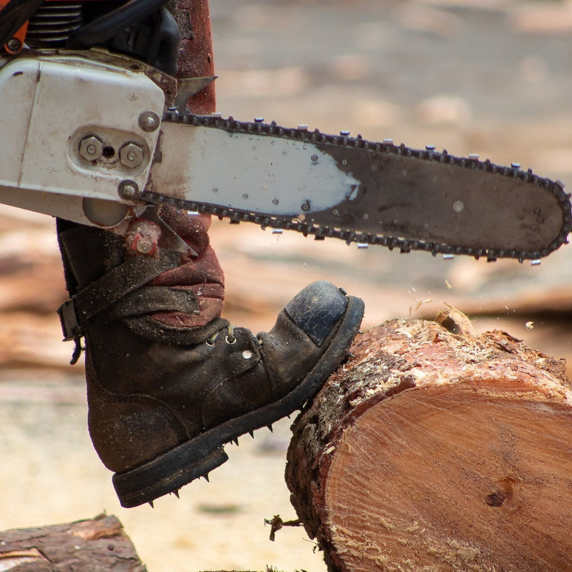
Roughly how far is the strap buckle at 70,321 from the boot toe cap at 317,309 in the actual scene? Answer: It's about 234 millimeters.
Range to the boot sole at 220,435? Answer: 1078 millimeters.
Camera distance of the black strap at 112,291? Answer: Looks like 1046 millimeters.
